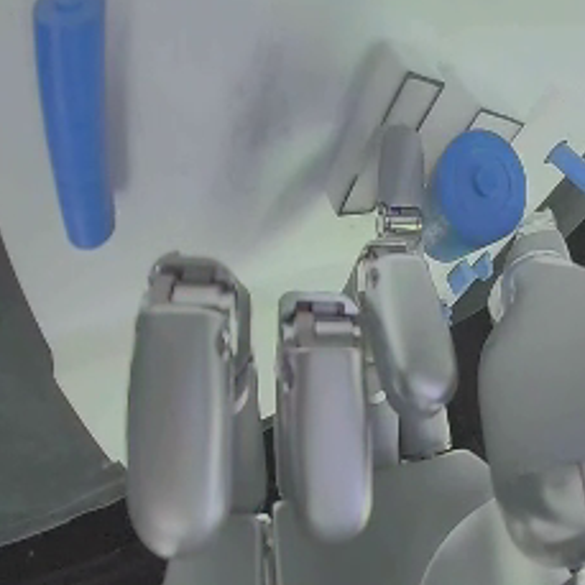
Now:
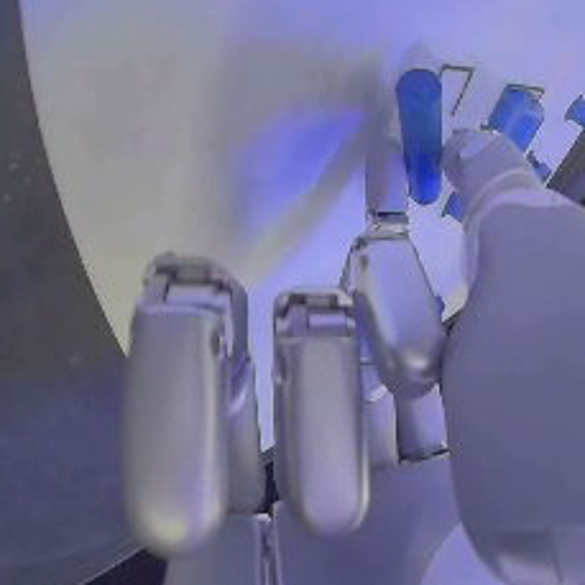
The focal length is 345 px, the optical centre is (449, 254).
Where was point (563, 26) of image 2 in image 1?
[552, 62]
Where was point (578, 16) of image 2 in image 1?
[570, 55]
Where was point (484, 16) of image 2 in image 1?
[465, 29]
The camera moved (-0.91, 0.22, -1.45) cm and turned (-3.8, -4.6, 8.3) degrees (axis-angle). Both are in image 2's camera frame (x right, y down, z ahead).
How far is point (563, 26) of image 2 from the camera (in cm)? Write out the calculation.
In image 1: (552, 62)
Lens distortion: too large to triangulate
Depth ~ 16.7 cm
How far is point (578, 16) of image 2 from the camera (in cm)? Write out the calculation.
In image 1: (570, 55)
Lens distortion: too large to triangulate
Depth ~ 17.0 cm
